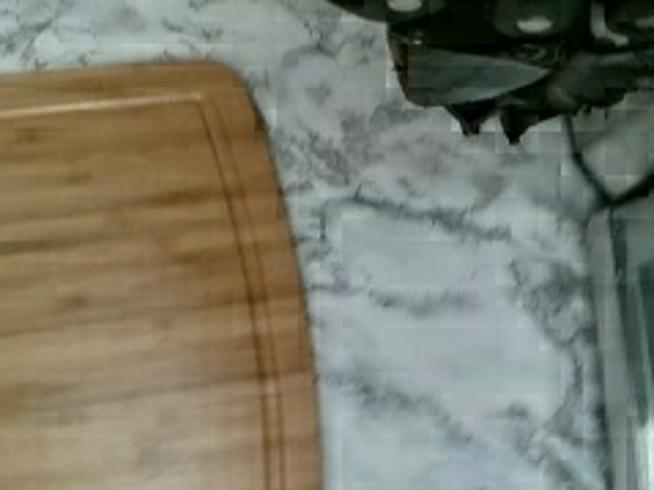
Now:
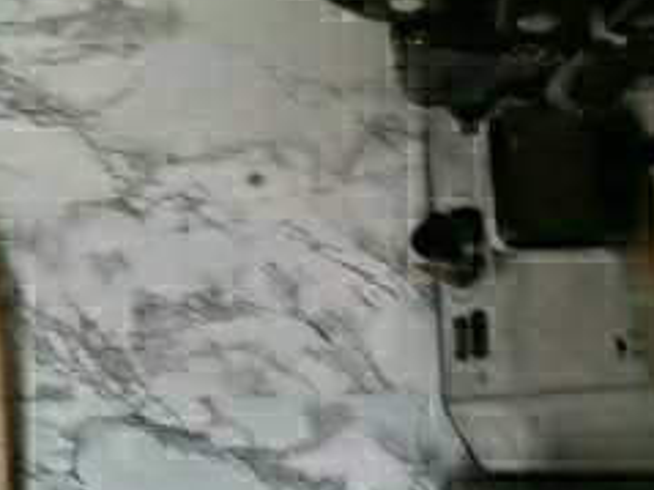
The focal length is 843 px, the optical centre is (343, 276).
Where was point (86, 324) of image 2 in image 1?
[312, 136]
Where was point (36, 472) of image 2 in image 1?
[300, 240]
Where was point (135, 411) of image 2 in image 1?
[357, 193]
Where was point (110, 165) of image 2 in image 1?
[307, 22]
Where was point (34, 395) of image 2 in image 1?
[288, 189]
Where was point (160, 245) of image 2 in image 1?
[350, 75]
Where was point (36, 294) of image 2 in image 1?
[276, 119]
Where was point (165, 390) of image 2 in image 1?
[374, 176]
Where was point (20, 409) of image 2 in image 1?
[282, 198]
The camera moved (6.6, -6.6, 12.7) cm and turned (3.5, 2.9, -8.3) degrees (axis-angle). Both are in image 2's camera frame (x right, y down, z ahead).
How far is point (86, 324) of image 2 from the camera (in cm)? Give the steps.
Match in image 1: (312, 136)
Lens distortion: small
Corrected for the turn = (312, 136) rotated by (-3.5, -2.9, 8.3) degrees = (286, 182)
Shift in x = 286 - 86 = 200 px
Pixels from centre = 286 - 343 = -57 px
Depth = (focal length * move right - pixels from centre * move ahead) / shift = (843 * 6.6 - (-57) * 12.7) / 200 = (5563.8 - (-723.9)) / 200 = 6287.7 / 200 = 31.4 cm
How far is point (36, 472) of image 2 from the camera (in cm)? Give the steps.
Match in image 1: (300, 240)
Lens distortion: small
Corrected for the turn = (300, 240) rotated by (-3.5, -2.9, 8.3) degrees = (259, 282)
Shift in x = 259 - 36 = 223 px
Pixels from centre = 259 - 343 = -84 px
Depth = (focal length * move right - pixels from centre * move ahead) / shift = (843 * 6.6 - (-84) * 12.7) / 223 = (5563.8 - (-1066.8)) / 223 = 6630.6 / 223 = 29.7 cm
